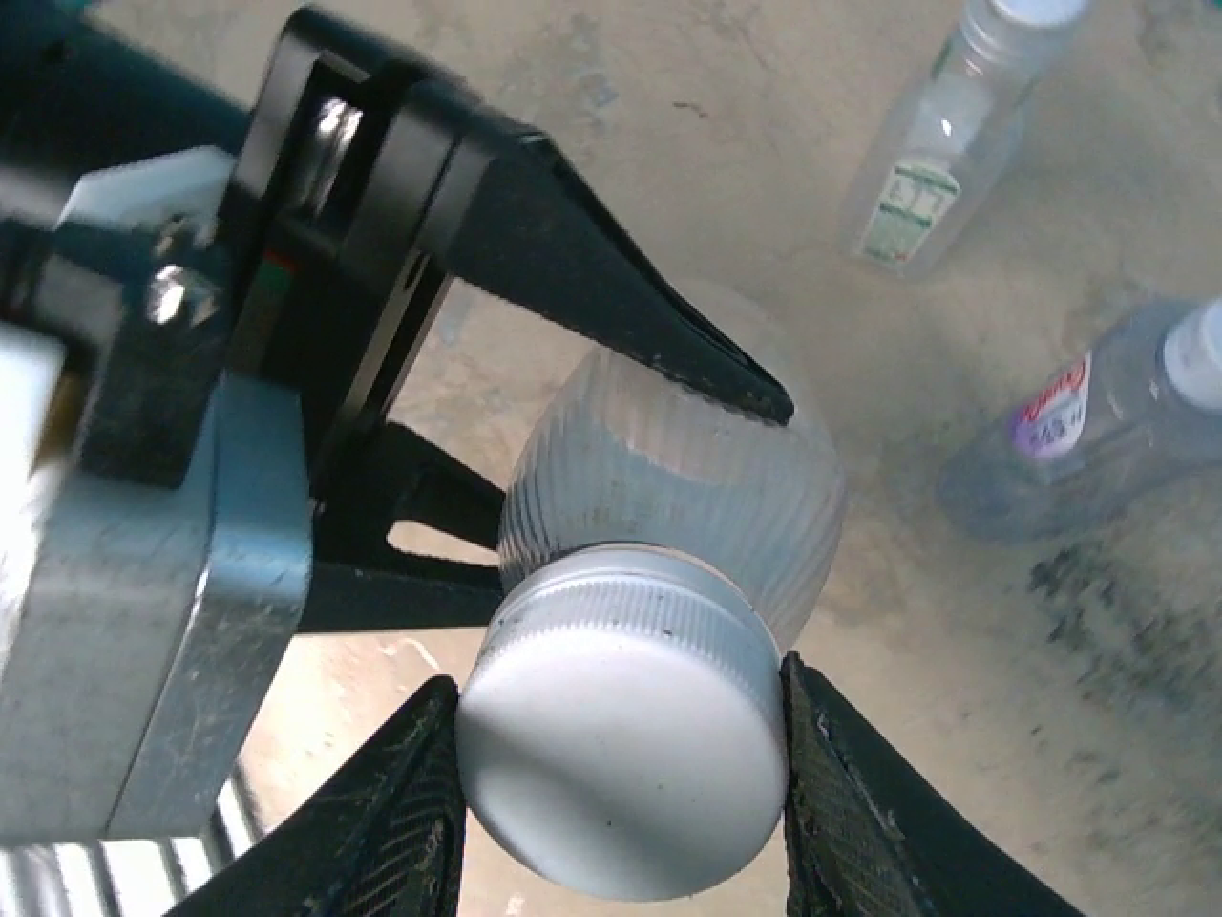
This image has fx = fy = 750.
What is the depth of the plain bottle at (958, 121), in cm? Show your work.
Actual span ≈ 5.5 cm
Opposite edges: (904, 94), (1016, 150)
Span in the image = √((1016 − 904)² + (150 − 94)²) = 125 px
Distance = focal length × actual span / span in the image = 750 × 5.5 / 125 = 33.0 cm
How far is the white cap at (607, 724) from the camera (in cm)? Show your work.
Actual span ≈ 3.8 cm
Opposite edges: (457, 724), (783, 724)
Span in the image = 783 − 457 = 326 px
Distance = focal length × actual span / span in the image = 750 × 3.8 / 326 = 8.7 cm
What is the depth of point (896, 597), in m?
0.366
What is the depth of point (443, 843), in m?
0.086
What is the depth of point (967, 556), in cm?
37.1
